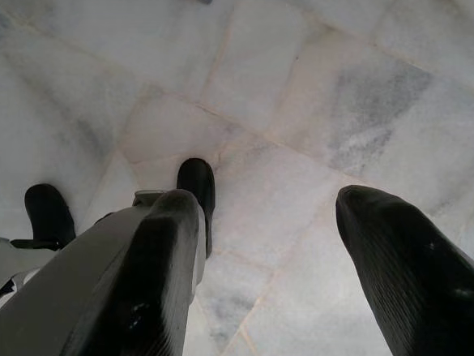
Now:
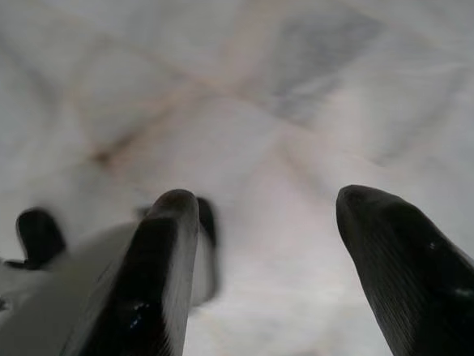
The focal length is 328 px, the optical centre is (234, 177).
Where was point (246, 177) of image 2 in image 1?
[301, 228]
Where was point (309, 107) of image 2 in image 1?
[363, 159]
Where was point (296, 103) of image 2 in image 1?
[350, 155]
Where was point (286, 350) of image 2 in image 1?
out of view
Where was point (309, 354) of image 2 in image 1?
out of view
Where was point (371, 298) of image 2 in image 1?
on the gripper
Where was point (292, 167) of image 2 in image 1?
hidden
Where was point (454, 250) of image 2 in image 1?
on the gripper
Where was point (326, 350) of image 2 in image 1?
out of view
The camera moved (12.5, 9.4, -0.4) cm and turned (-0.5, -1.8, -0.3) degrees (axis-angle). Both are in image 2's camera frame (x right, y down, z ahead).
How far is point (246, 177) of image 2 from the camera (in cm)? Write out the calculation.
Match in image 1: (301, 228)
Lens distortion: small
Corrected for the turn = (301, 228) rotated by (0.5, 1.8, 0.3) degrees = (311, 226)
Shift in x = 311 - 246 = 65 px
Pixels from centre = 311 - 234 = 77 px
Depth = (focal length * move right - pixels from centre * move ahead) / shift = (328 * 12.5 - 77 * (-0.4)) / 65 = (4100 - (-30.8)) / 65 = 4130.8 / 65 = 63.6 cm
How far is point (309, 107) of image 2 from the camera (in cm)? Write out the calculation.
Match in image 1: (363, 159)
Lens distortion: small
Corrected for the turn = (363, 159) rotated by (0.5, 1.8, 0.3) degrees = (375, 157)
Shift in x = 375 - 309 = 66 px
Pixels from centre = 375 - 234 = 141 px
Depth = (focal length * move right - pixels from centre * move ahead) / shift = (328 * 12.5 - 141 * (-0.4)) / 66 = (4100 - (-56.4)) / 66 = 4156.4 / 66 = 63.0 cm
